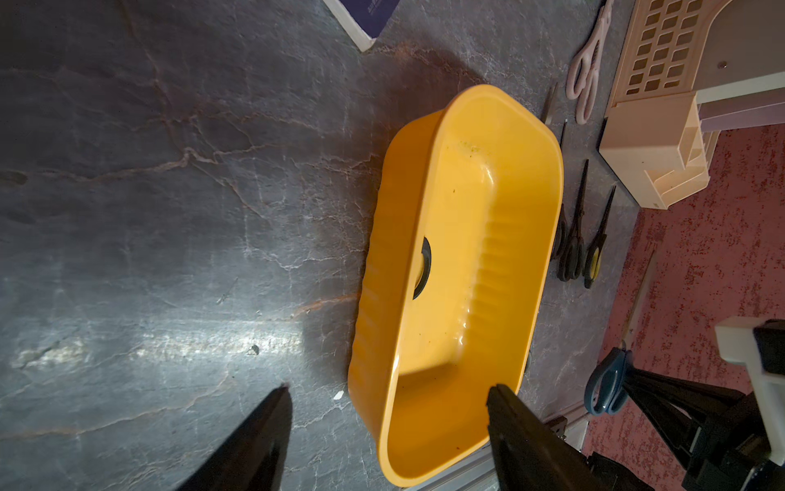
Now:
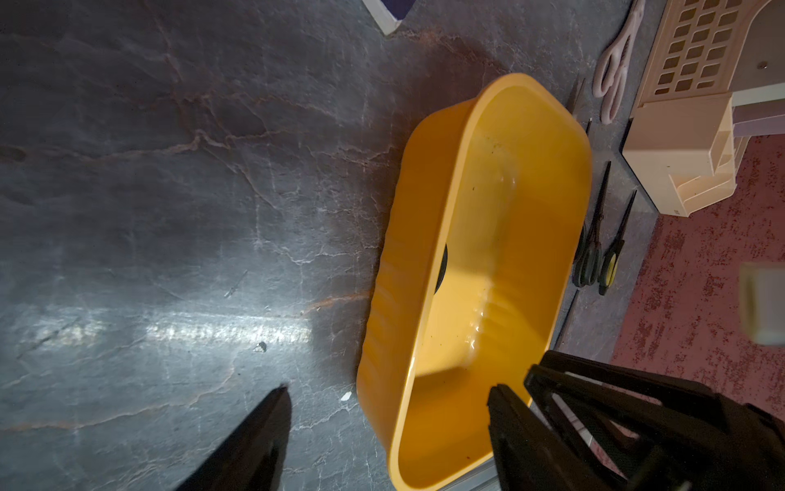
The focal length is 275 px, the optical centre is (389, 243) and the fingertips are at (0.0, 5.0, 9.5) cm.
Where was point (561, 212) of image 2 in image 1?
[535, 210]
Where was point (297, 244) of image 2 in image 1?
[285, 251]
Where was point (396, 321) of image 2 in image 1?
[381, 320]
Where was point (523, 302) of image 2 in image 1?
[506, 297]
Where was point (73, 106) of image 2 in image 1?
[70, 132]
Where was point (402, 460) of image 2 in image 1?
[393, 452]
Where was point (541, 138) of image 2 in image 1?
[514, 142]
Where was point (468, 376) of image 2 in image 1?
[457, 371]
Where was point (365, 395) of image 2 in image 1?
[357, 393]
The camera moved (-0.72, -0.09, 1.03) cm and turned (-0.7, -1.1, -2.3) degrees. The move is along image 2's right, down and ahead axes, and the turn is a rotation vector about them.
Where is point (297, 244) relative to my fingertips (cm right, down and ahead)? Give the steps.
In image 1: (285, 251)
Lens distortion: small
With the camera's turn undone = (285, 251) rotated by (0.7, 1.1, 2.3) degrees = (291, 244)
Disparity in x = 291 - 297 = -6 px, too small to triangulate
Depth ≈ 16.1 cm
Right of the camera = (x - centre x) · depth / focal length = (297 - 389) · 16.1 / 275 = -5.4 cm
Down from the camera = (y - centre y) · depth / focal length = (244 - 243) · 16.1 / 275 = 0.1 cm
Offset = (right, down, depth) - fingertips = (-5.4, 0.1, 16.1) - (0.0, 5.0, 9.5) = (-5.4, -4.9, 6.6) cm
Would closing now pinch that exact spot? no
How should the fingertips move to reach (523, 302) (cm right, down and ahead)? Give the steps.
In image 1: (506, 297)
Lens distortion: small
With the camera's turn undone = (506, 297) rotated by (0.7, 1.1, 2.3) degrees = (510, 299)
Disparity in x = 510 - 523 = -13 px
Pixels from centre = 510 - 389 = 121 px
Depth = (focal length · move right - pixels from centre · move ahead) / disparity = (275 · (-0.72) - 121 · 1.03) / (-13) = (-198 - 124.63) / (-13) = -322.63 / (-13) = 24.8 cm
Right of the camera ≈ 12.1 cm
Down from the camera ≈ 5.0 cm
Offset = (right, down, depth) - fingertips = (12.1, 5.0, 24.8) - (0.0, 5.0, 9.5) = (12.1, 0.0, 15.3) cm
Would closing now pinch that exact spot? no
